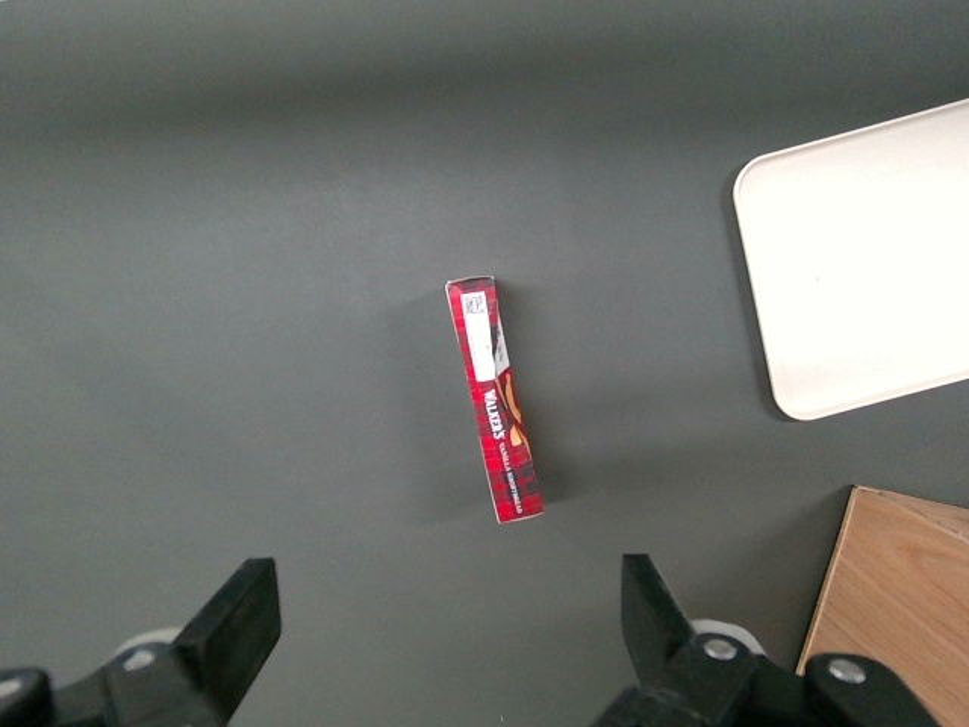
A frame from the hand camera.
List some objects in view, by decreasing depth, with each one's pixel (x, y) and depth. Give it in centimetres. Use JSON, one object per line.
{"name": "white tray", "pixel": [856, 244], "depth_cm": 57.3}
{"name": "brown wooden box", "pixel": [895, 589], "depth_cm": 52.6}
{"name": "red Walkers cookie box", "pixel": [504, 444], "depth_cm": 49.8}

